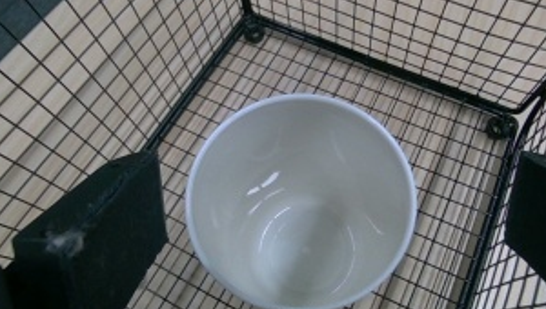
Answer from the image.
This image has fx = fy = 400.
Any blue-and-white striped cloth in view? no
